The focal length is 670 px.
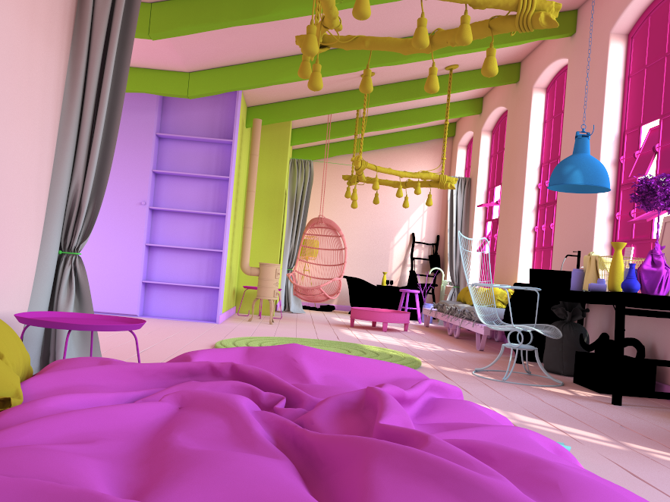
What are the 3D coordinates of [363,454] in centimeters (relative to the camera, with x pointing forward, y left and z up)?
(129, -6, -39)

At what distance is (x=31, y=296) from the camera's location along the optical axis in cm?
369

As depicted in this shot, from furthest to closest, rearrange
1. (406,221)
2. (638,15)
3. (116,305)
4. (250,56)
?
(406,221) → (116,305) → (250,56) → (638,15)

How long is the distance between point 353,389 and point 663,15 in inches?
234

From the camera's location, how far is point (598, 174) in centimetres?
574

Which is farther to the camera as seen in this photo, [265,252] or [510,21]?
[265,252]

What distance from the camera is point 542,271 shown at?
6.46 m

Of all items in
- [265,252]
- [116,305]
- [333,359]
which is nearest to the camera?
[333,359]

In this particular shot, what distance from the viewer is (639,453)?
3.40 metres

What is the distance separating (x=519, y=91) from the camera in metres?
10.00

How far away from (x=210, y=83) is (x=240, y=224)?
9.76 feet

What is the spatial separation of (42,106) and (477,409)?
2.84 metres

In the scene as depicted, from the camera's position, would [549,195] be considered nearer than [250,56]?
No

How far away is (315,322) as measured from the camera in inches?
398

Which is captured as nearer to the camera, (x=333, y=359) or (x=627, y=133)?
(x=333, y=359)

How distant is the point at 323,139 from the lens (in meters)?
11.9

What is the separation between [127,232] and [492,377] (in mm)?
4949

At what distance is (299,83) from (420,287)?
16.1 ft

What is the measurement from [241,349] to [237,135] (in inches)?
264

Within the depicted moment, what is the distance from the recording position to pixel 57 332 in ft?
12.4

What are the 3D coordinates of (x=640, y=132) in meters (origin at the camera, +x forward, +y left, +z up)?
(6.69, -3.00, 1.17)

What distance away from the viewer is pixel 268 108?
9.82 m

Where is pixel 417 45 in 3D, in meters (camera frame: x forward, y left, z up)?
(3.84, -0.47, 1.17)
